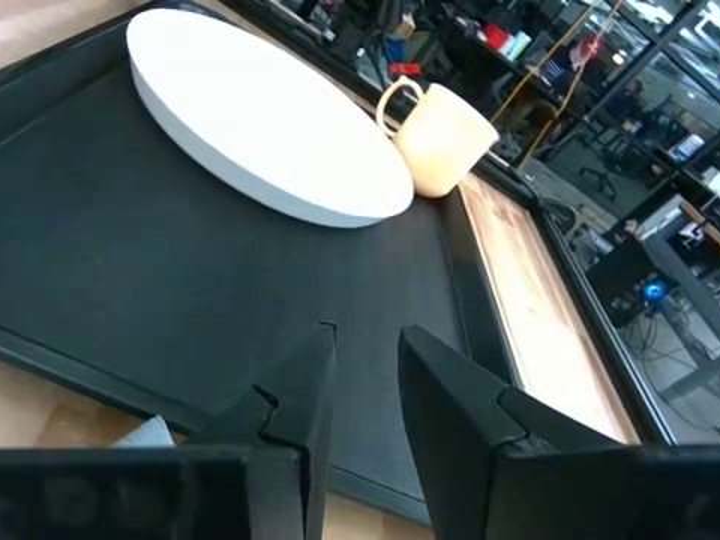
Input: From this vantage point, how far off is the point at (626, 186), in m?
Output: 4.071 meters
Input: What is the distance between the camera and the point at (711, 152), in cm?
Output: 356.0 centimeters
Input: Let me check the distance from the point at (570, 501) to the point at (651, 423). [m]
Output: 0.464 meters
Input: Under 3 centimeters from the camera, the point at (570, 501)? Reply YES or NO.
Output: NO
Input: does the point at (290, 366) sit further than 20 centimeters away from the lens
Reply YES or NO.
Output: NO
